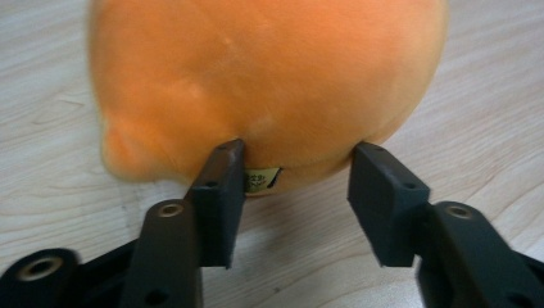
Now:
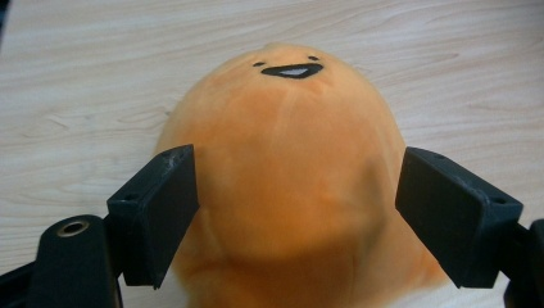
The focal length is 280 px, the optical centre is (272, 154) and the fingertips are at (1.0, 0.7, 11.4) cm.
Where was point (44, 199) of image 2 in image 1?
[75, 187]
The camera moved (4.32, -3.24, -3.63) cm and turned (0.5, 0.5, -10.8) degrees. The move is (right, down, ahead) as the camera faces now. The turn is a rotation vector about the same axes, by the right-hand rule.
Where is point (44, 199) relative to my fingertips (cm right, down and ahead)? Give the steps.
In image 1: (75, 187)
Lens distortion: small
Corrected for the turn = (75, 187) rotated by (-0.5, -0.5, 10.8) degrees = (68, 152)
Disparity in y = 152 - 199 = -47 px
Pixels from centre = 152 - 154 = -2 px
Depth = (focal length · move down - pixels from centre · move ahead) / disparity = (280 · (-3.24) - (-2) · (-3.63)) / (-47) = (-907.2 - 7.26) / (-47) = -914.46 / (-47) = 19.5 cm
Right of the camera ≈ -16.1 cm
Down from the camera ≈ 3.2 cm
From the fingertips = (right, down, depth) - fingertips = (-16.1, 3.2, 19.5) - (1.0, 0.7, 11.4) = (-17.1, 2.5, 8.1) cm
Between the fingers? no
